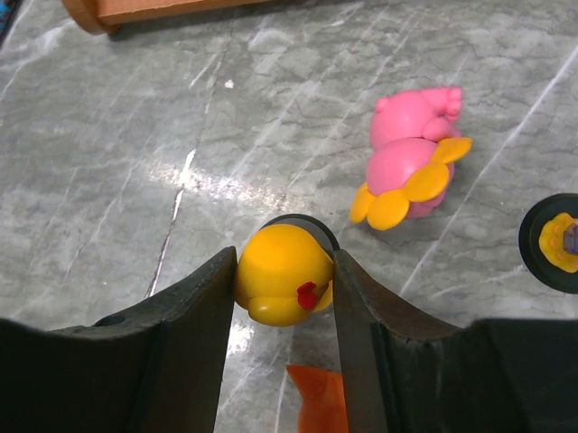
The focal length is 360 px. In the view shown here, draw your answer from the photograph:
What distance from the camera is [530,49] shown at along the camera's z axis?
181 mm

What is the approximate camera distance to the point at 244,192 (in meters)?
0.189

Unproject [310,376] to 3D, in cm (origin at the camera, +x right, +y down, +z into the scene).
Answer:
(0.6, 6.7, 14.6)

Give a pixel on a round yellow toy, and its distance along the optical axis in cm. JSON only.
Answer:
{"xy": [282, 283], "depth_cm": 11.9}

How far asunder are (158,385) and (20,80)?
0.236 m

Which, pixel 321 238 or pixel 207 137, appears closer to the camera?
pixel 321 238

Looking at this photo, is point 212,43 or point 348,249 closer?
point 348,249

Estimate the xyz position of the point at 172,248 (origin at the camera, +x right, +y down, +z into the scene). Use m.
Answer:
(-0.066, 0.018, 0.189)

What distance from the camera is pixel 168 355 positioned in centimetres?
7.2

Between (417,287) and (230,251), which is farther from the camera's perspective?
(417,287)

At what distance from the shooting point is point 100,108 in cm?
20.6

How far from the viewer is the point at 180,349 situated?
3.12 inches

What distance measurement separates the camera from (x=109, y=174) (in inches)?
7.87

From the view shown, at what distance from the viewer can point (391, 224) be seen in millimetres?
133

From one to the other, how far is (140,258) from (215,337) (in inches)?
3.94

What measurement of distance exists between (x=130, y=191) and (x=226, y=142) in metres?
0.060

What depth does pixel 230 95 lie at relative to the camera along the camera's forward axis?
0.648 ft

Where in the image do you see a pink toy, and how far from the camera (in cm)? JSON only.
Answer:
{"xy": [409, 161], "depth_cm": 13.6}

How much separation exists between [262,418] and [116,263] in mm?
111
